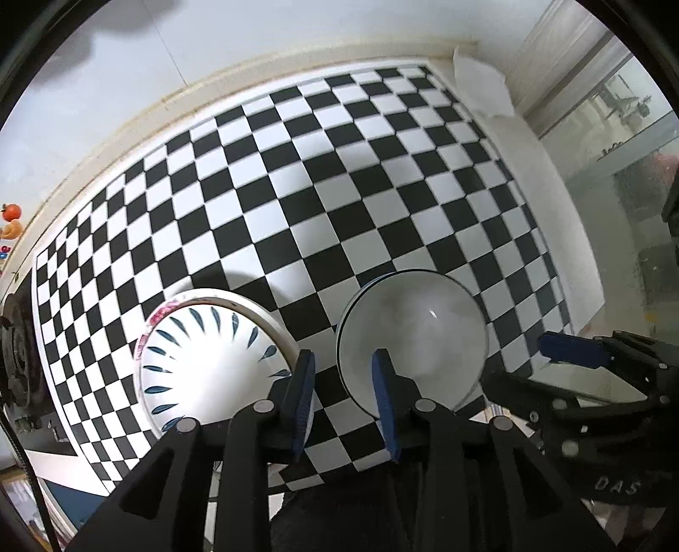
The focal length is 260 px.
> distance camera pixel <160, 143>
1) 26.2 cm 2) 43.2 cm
1
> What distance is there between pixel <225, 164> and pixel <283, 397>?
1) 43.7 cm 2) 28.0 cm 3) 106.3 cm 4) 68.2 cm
2
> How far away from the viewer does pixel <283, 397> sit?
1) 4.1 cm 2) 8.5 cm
2
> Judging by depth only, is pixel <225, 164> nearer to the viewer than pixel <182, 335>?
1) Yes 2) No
2
